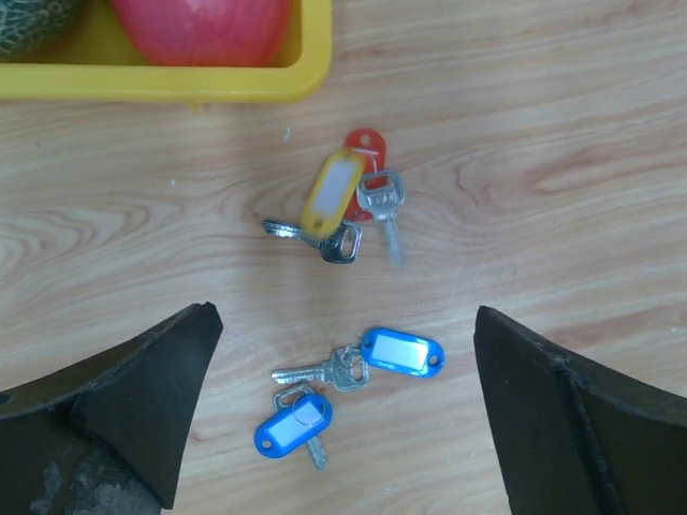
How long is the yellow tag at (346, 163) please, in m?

0.047 m

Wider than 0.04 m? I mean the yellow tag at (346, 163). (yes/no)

No

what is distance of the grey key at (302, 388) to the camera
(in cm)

25.8 cm

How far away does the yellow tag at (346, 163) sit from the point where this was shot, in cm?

24.0 cm

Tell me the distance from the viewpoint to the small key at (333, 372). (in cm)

25.9 cm

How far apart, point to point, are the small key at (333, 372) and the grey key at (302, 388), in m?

0.019 m

